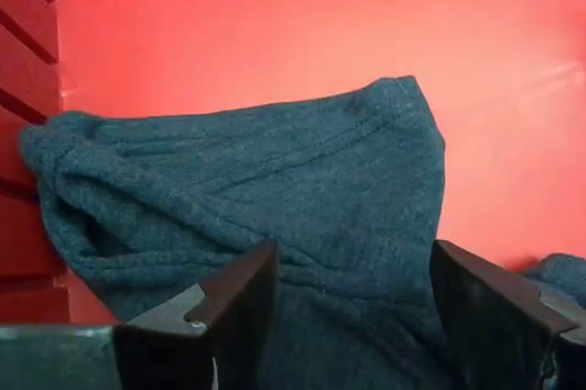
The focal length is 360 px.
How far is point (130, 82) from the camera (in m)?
0.170
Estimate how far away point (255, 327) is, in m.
0.083
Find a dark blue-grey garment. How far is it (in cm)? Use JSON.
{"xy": [286, 201], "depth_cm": 15.2}
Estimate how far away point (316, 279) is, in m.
0.140
